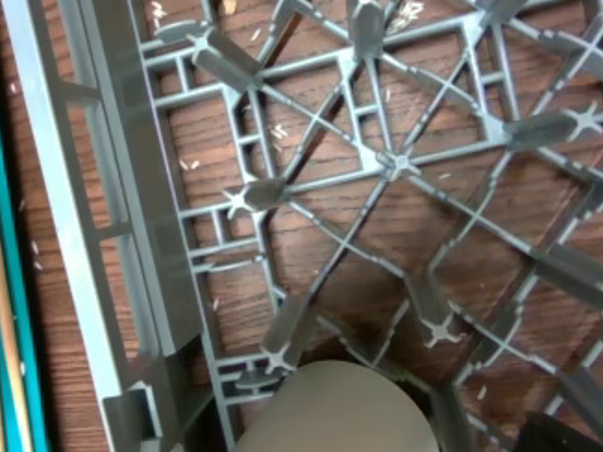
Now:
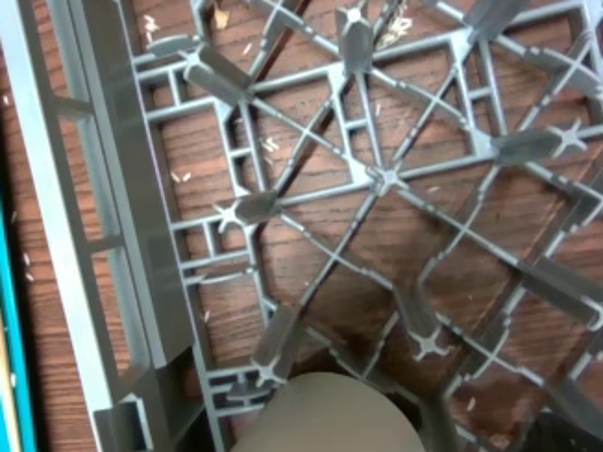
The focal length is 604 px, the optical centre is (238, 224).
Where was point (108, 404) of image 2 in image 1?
[117, 391]
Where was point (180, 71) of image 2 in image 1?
[188, 56]
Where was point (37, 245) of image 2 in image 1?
[46, 234]
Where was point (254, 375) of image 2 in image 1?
[263, 362]
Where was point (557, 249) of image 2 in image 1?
[571, 235]
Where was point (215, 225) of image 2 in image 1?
[224, 212]
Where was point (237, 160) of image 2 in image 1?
[246, 147]
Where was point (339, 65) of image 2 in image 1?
[349, 50]
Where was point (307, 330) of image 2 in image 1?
[317, 318]
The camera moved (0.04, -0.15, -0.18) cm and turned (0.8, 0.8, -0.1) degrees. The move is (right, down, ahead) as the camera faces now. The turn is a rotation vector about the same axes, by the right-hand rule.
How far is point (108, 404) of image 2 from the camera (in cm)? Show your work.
In image 1: (117, 391)
Lens distortion: small
With the camera's turn undone = (117, 391) rotated by (-0.8, -0.8, 0.1) degrees = (107, 400)
Shift in y = 400 - 404 = -4 px, too small to triangulate
Depth ≈ 19.8 cm
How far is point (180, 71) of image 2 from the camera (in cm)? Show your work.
In image 1: (188, 56)
Lens distortion: small
With the camera's turn undone = (188, 56) rotated by (-0.8, -0.8, 0.1) degrees = (180, 65)
Shift in y = 65 - 71 = -6 px, too small to triangulate
Depth ≈ 26.7 cm
